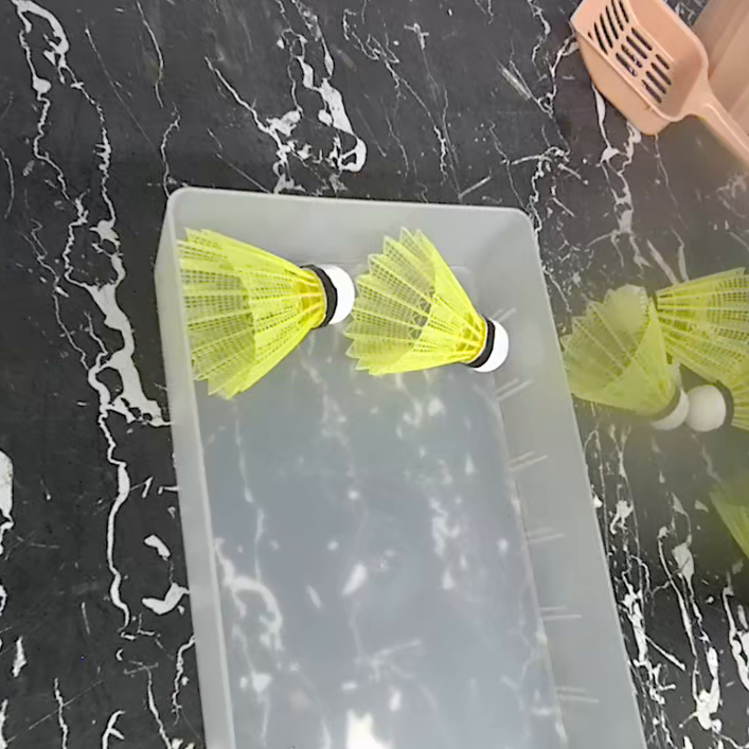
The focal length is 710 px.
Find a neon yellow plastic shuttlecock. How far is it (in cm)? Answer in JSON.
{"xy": [709, 310], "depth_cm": 40.5}
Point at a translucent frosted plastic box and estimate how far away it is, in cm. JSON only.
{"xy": [412, 663], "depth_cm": 32.3}
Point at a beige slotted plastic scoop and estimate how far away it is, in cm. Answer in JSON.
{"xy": [639, 46], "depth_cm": 50.4}
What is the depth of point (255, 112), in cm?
36.0
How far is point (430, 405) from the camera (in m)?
0.359
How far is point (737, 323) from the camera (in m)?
0.401
